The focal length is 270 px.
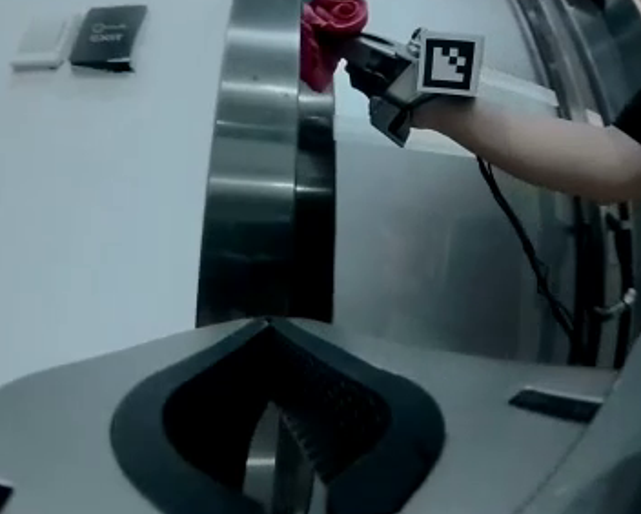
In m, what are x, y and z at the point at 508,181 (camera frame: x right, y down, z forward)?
(0.408, -0.136, 0.535)

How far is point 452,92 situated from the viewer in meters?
0.240

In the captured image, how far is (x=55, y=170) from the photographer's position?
19.5 cm

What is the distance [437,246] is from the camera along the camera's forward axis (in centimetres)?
51.3

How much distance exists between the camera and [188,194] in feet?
0.743

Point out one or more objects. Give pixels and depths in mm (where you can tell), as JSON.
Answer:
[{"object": "cloth", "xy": [330, 31], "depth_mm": 240}, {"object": "switch", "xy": [39, 46], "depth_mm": 162}, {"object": "cable", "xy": [536, 263]}]

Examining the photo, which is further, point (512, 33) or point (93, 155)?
point (512, 33)

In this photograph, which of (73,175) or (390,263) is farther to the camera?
(390,263)

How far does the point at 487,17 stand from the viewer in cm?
53.2

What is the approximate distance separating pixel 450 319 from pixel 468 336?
0.063m

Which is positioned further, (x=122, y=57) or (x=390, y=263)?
(x=390, y=263)

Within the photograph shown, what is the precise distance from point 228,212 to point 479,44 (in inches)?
11.35

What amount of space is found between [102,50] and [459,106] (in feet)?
1.365

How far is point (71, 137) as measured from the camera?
0.195m

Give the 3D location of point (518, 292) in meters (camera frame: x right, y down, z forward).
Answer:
(0.422, 0.096, 0.568)

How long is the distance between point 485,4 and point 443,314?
83.0 cm

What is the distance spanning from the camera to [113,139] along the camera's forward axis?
0.206 m

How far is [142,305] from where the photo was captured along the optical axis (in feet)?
0.741
